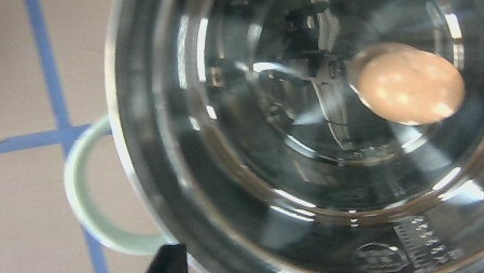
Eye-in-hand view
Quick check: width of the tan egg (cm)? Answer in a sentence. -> The real width of the tan egg is roughly 4.1 cm.
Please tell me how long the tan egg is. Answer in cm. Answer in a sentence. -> The longest measurement of the tan egg is around 5.8 cm.
